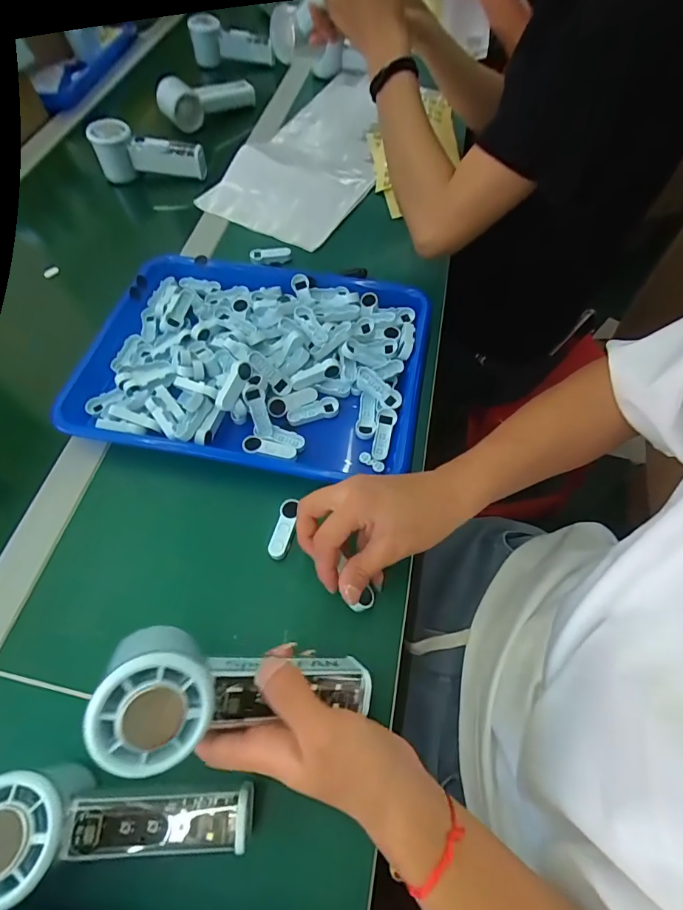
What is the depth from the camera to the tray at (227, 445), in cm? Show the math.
Opposite edges: (68, 376), (415, 431)
True size across the view ≈ 35.6 cm
Apparent size = sqrt((415 - 68)^2 + (431 - 376)^2) = 351 px
Focal length ≈ 420 px
Distance from the camera = focal length * true size / apparent size = 420 * 35.6 / 351 = 42.6 cm
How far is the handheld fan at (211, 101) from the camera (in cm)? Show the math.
Opposite edges: (156, 99), (255, 105)
True size across the view ≈ 14.9 cm
Apparent size = sqrt((255 - 156)^2 + (105 - 99)^2) = 99 px
Distance from the camera = focal length * true size / apparent size = 420 * 14.9 / 99 = 63.2 cm
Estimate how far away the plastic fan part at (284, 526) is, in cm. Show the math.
Opposite edges: (294, 499), (274, 560)
True size across the view ≈ 5.5 cm
Apparent size = sqrt((294 - 274)^2 + (560 - 499)^2) = 64 px
Distance from the camera = focal length * true size / apparent size = 420 * 5.5 / 64 = 36.1 cm
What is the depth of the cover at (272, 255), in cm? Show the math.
Opposite edges: (249, 258), (291, 255)
True size across the view ≈ 5.2 cm
Apparent size = sqrt((291 - 249)^2 + (258 - 255)^2) = 42 px
Distance from the camera = focal length * true size / apparent size = 420 * 5.2 / 42 = 52.0 cm
